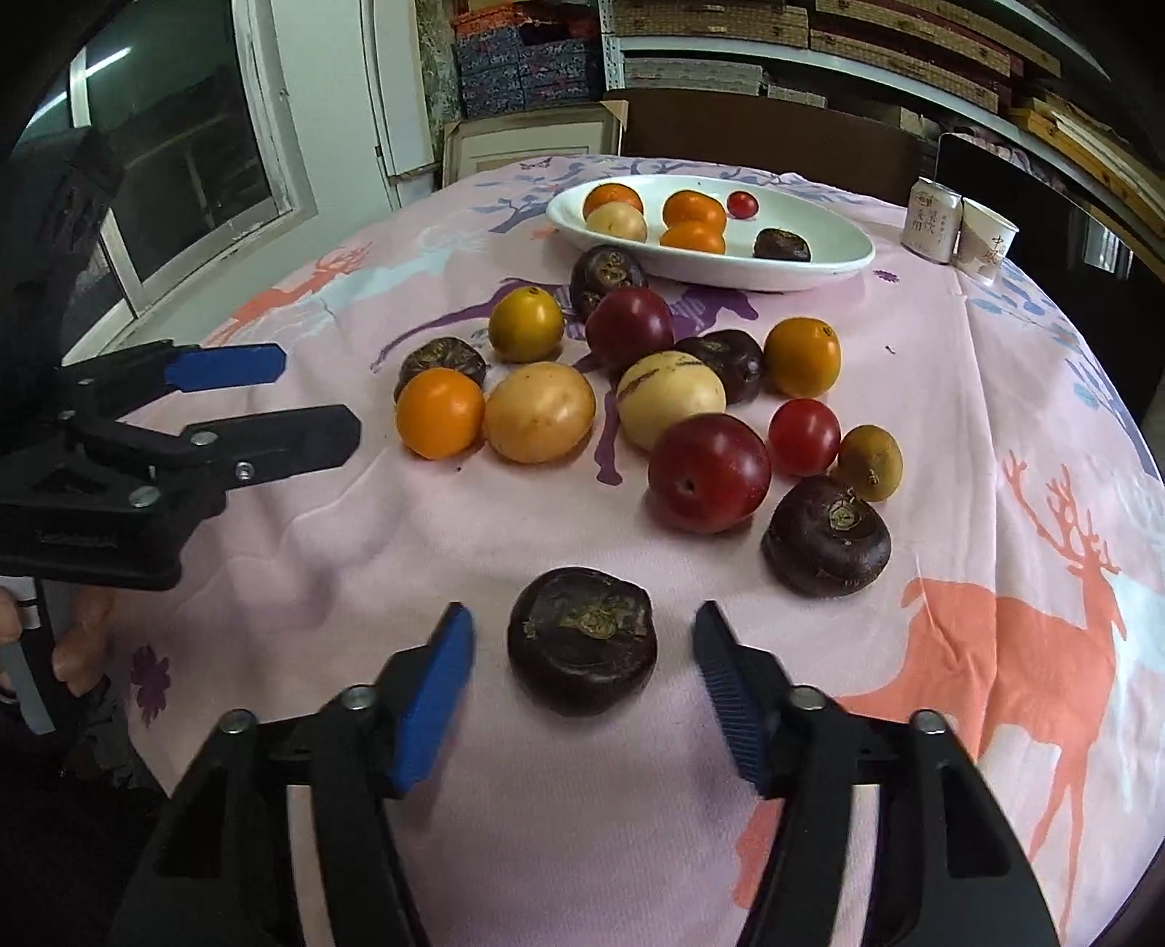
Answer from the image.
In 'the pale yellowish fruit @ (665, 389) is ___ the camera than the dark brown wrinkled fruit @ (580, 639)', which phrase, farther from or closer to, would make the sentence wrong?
Closer to
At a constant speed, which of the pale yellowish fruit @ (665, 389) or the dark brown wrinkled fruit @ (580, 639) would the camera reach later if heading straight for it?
The pale yellowish fruit
